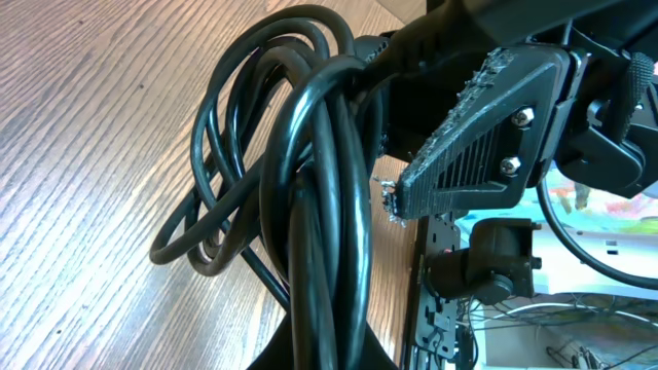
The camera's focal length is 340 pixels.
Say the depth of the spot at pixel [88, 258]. The camera is 30 cm from the spot at pixel [88, 258].
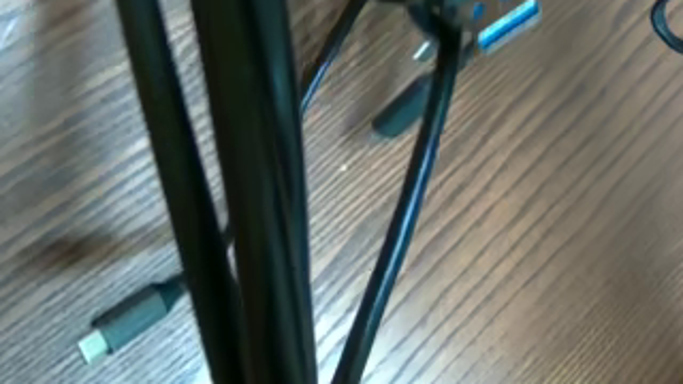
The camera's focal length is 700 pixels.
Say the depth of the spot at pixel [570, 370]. The camera is 32 cm from the spot at pixel [570, 370].
